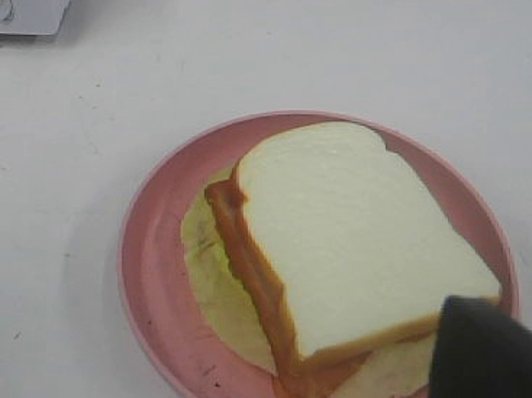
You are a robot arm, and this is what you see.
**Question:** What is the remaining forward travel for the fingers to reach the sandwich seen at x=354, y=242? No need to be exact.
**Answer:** 22 cm

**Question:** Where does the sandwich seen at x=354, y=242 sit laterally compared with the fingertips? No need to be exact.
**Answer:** 8 cm right

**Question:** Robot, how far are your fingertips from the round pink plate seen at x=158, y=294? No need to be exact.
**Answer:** 28 cm

